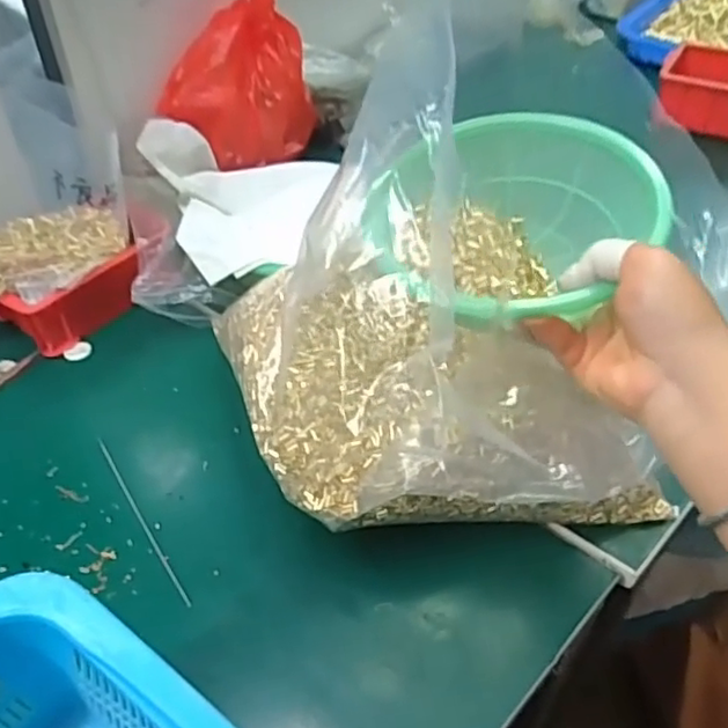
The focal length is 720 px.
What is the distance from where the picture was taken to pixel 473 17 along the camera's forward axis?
100.2 cm

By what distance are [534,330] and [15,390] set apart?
41.4 centimetres

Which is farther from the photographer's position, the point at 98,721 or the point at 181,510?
the point at 181,510

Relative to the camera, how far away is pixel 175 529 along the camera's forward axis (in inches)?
18.28

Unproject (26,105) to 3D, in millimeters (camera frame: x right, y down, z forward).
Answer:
(-434, -327, 953)

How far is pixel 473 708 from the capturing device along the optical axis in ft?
1.473

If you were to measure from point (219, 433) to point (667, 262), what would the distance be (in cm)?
32.0

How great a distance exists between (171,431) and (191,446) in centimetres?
2.4

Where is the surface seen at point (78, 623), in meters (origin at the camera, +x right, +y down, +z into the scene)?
(-0.119, 0.108, 0.287)

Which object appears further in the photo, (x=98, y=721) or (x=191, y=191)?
(x=191, y=191)

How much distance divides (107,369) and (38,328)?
61 mm

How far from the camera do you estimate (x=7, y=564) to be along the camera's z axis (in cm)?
44.9

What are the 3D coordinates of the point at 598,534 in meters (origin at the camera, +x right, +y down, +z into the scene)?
(0.148, 0.108, 0.454)

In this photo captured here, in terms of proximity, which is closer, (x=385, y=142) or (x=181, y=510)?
(x=385, y=142)

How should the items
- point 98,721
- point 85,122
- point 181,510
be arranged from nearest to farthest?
point 98,721, point 181,510, point 85,122

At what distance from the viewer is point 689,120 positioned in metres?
0.848

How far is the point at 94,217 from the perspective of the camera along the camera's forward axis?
0.635 meters

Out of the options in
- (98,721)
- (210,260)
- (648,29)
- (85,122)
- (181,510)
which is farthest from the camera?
(648,29)

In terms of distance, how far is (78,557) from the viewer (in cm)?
45.1

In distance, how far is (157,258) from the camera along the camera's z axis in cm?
61.3

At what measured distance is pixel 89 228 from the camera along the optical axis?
62.3 cm

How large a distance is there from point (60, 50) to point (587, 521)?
0.576 metres

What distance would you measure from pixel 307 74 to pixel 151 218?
0.298m
